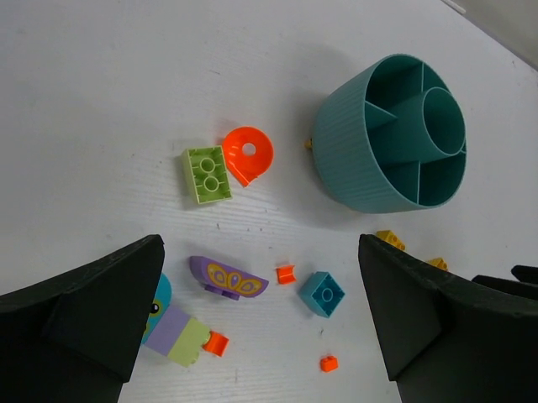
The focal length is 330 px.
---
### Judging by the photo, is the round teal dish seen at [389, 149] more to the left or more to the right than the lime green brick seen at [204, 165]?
right

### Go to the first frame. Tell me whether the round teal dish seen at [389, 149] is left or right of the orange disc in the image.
right

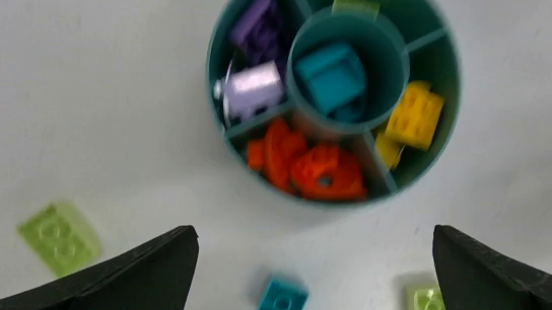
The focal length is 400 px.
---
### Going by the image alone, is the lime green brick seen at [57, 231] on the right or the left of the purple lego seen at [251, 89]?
left

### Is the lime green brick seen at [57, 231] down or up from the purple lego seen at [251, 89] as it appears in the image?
down

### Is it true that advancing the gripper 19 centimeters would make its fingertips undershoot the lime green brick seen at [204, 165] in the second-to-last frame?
No.

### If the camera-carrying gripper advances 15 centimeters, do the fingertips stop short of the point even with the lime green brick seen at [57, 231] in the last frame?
No.

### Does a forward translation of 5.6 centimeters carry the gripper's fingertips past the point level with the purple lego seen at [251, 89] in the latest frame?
No.

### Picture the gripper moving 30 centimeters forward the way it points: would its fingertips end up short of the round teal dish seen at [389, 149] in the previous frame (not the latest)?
No.

